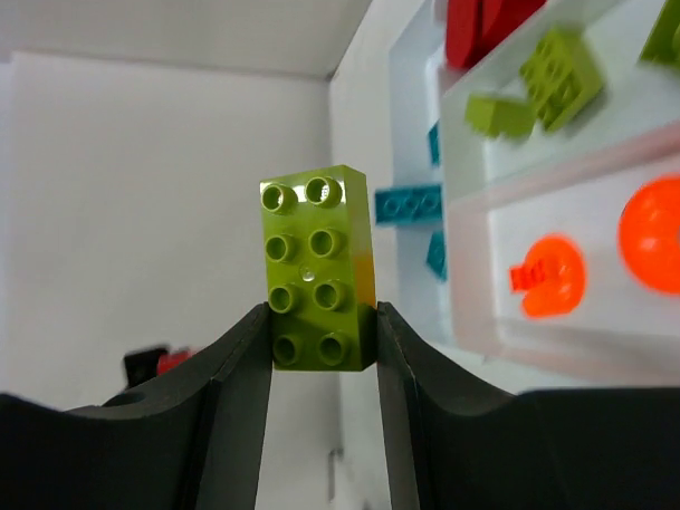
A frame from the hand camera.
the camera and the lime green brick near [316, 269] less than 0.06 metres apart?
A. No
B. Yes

A

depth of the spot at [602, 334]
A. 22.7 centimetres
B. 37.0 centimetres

A

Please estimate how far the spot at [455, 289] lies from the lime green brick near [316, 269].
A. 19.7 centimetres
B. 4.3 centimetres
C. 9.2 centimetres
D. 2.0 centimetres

A

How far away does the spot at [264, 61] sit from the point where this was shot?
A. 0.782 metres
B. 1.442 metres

A

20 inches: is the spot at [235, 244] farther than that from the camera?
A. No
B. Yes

B

